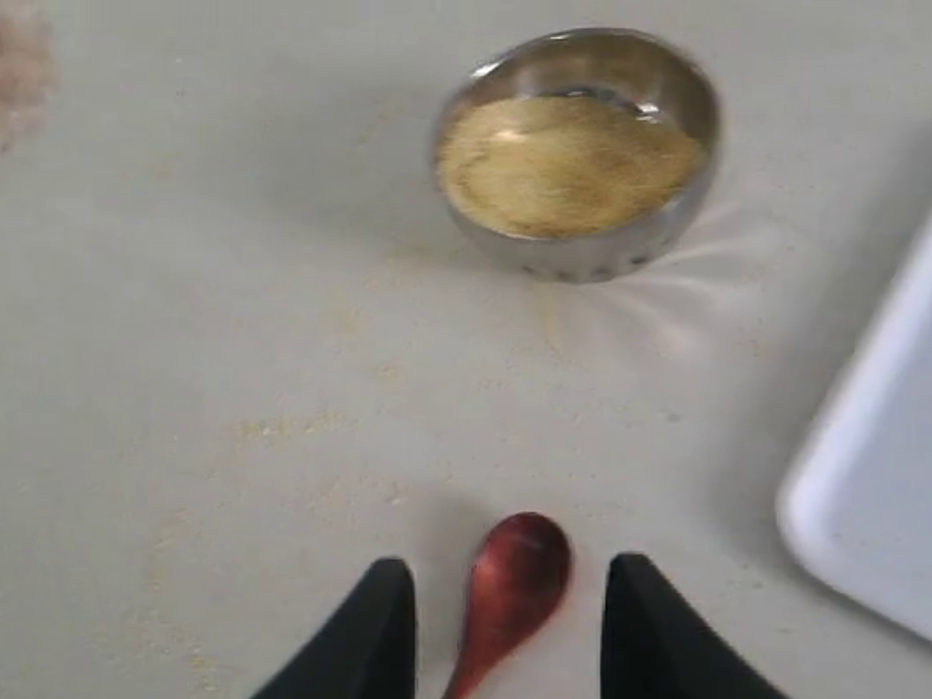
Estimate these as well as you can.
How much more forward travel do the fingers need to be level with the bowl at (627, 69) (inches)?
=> 14.3 in
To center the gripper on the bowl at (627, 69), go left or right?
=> right
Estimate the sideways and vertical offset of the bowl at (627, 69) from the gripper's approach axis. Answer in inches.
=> right by 2.5 in; up by 2.7 in
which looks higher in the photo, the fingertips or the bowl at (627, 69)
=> the bowl at (627, 69)
